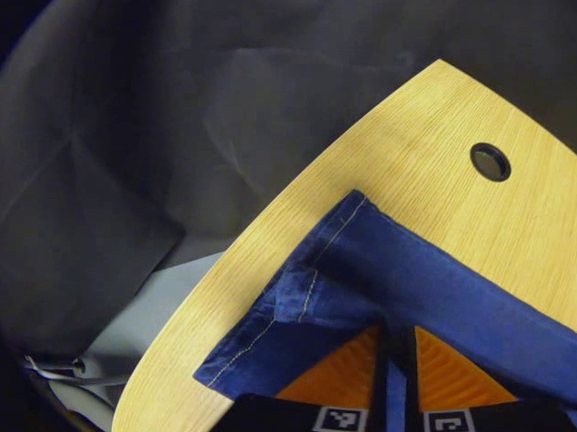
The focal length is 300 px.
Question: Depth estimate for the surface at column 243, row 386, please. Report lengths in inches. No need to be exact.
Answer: Around 8 inches

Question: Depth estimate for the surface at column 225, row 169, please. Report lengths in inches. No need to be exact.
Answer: Around 27 inches

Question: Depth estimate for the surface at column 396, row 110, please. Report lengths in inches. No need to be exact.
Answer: Around 13 inches

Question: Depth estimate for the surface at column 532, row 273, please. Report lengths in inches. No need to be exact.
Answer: Around 9 inches

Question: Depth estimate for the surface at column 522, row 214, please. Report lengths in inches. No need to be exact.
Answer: Around 10 inches

